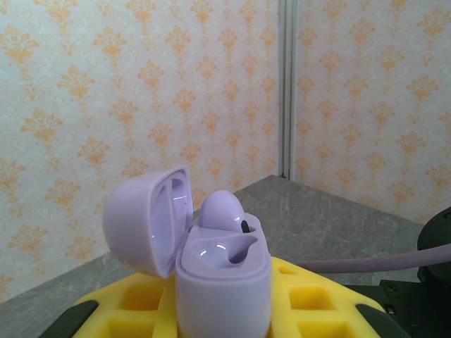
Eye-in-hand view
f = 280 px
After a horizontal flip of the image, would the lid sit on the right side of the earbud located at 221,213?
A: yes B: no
A
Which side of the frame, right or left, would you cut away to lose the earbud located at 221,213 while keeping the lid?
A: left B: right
B
